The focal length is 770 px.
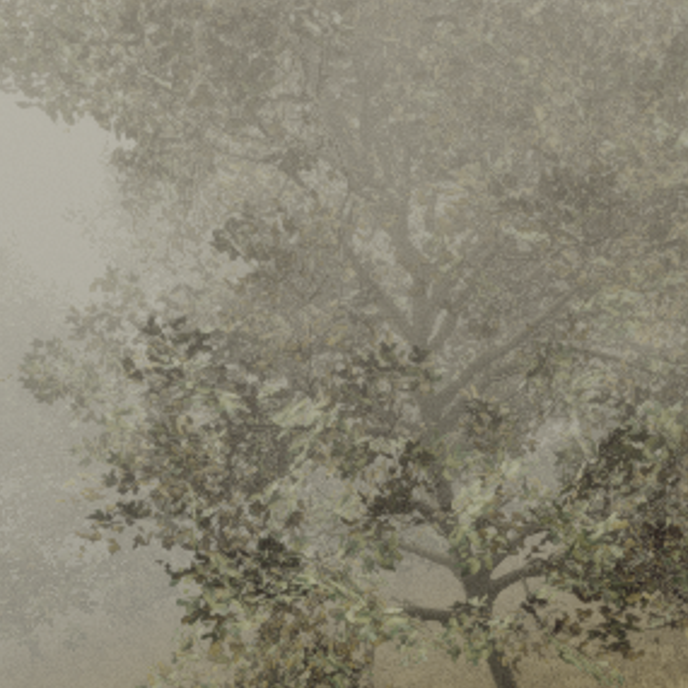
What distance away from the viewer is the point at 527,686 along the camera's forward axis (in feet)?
39.0

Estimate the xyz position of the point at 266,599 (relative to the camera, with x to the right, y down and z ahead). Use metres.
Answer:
(-0.82, 2.84, 8.30)

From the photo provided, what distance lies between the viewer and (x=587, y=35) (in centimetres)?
1056

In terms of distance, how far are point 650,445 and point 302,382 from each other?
670cm

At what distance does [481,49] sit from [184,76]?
11.9 ft

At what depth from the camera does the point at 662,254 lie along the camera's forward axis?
929cm

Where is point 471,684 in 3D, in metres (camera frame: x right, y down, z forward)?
(2.32, 6.19, 12.99)

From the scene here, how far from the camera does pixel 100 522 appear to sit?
8888 mm

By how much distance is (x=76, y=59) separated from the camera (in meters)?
9.80

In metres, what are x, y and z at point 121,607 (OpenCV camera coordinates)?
(-8.57, 10.55, 30.57)

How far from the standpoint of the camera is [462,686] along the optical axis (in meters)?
13.1

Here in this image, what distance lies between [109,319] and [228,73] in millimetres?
5927

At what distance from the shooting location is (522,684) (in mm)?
11997

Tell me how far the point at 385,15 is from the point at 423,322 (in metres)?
4.22

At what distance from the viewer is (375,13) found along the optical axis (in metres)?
10.8

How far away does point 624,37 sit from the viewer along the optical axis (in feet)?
33.3

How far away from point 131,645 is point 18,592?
5.12 metres
